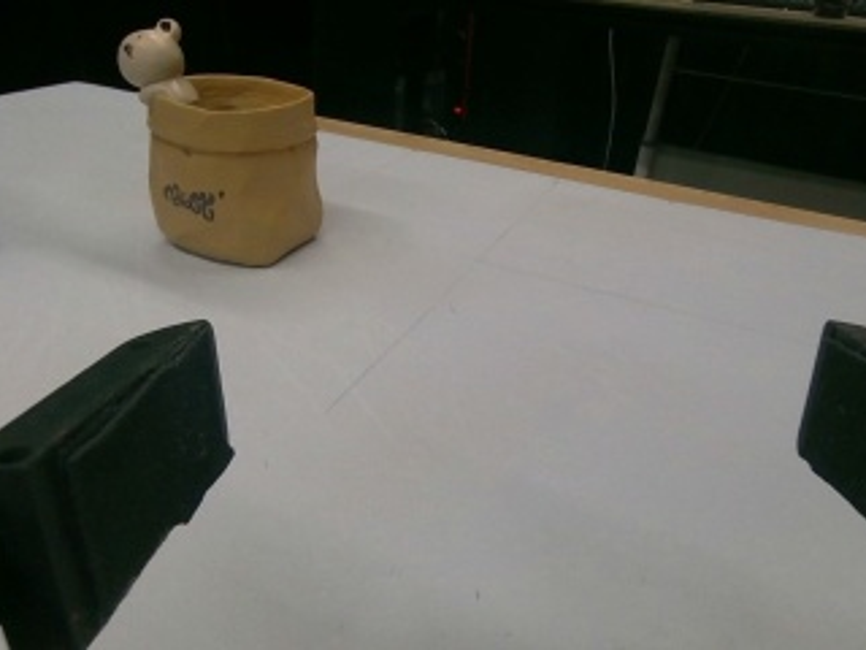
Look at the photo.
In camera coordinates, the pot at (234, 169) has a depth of 265 millimetres.
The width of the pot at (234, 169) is 79 millimetres.
